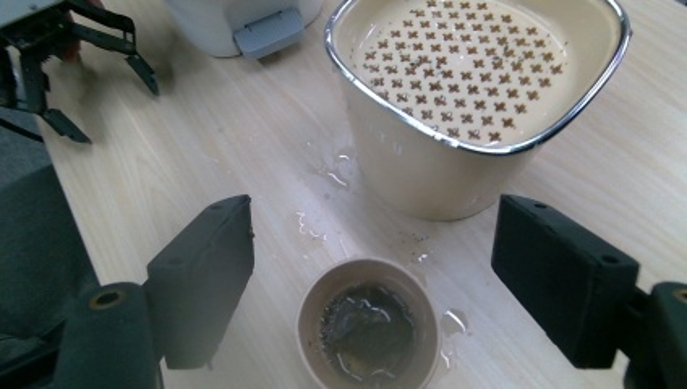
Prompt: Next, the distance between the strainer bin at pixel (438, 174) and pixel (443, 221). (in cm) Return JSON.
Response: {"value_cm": 9.0}

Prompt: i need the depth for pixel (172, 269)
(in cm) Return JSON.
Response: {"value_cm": 6.5}

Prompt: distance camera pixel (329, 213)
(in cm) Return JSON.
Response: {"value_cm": 29.5}

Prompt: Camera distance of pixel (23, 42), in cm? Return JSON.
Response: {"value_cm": 29.9}

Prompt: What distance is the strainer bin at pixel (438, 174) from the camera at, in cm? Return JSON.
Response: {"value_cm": 20.1}

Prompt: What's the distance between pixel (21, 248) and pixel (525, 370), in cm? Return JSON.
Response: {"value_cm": 50.0}

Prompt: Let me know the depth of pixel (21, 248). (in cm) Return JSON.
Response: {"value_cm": 38.2}

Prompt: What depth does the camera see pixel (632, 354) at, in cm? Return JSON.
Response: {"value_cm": 6.5}

